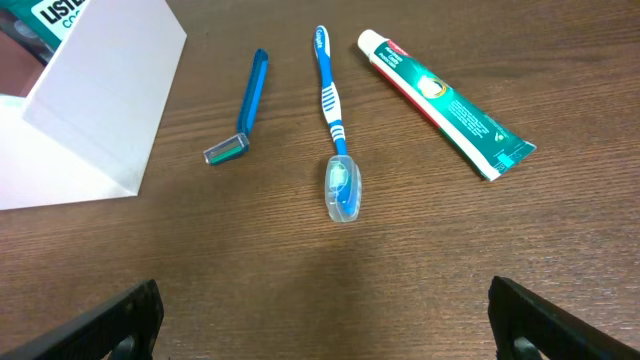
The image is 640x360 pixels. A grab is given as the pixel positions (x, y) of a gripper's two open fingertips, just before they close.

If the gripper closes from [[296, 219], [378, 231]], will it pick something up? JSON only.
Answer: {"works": false, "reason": "slips"}

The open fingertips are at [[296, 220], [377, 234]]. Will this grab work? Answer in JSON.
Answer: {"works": false, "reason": "slips"}

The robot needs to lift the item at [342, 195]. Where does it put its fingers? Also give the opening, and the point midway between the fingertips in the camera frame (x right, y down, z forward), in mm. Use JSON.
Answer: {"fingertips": [[312, 191], [379, 193]], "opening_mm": 42, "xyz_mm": [18, 9, 202]}

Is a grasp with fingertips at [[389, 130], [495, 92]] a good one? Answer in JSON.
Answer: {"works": true}

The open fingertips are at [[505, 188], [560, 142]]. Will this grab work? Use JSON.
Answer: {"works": false, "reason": "slips"}

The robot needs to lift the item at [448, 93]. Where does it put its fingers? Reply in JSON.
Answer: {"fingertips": [[401, 117], [448, 81]]}

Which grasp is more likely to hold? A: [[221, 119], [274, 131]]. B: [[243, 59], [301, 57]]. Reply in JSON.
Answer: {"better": "A", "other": "off_balance"}

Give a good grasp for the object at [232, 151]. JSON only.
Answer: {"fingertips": [[233, 104], [273, 108]]}

